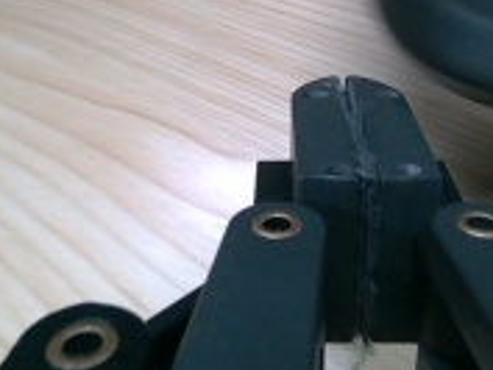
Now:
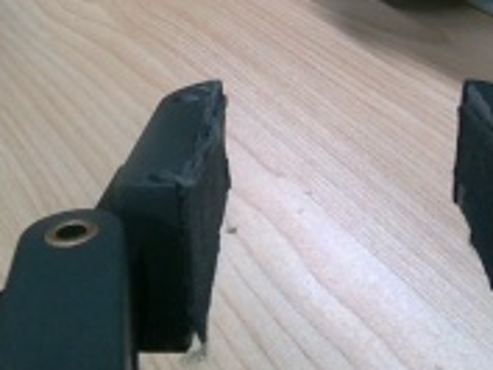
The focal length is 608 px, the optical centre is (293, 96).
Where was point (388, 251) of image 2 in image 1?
hidden
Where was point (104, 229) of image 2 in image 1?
on the gripper
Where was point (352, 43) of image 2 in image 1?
out of view
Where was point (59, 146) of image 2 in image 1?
out of view
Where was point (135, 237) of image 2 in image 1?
on the gripper
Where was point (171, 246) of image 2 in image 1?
on the gripper
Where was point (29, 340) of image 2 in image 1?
on the gripper
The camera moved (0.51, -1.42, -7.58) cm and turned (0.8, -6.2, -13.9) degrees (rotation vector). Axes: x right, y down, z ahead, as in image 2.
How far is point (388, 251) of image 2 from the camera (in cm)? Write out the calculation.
Match in image 1: hidden, so can't triangulate
Depth by eye ≈ 20.6 cm
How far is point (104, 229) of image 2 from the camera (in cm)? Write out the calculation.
Match in image 1: it moves with the camera, so can't triangulate
Depth by eye ≈ 6.8 cm
